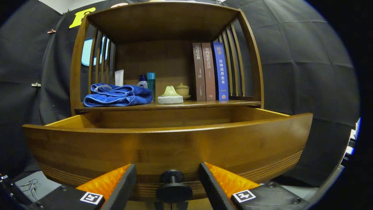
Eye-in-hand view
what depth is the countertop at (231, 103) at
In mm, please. 334 millimeters
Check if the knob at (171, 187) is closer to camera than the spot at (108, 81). Yes
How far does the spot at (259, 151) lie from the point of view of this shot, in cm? 15.8 centimeters
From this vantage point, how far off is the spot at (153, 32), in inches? 21.0 inches
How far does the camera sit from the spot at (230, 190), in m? 0.081 meters
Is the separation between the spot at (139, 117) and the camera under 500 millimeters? Yes
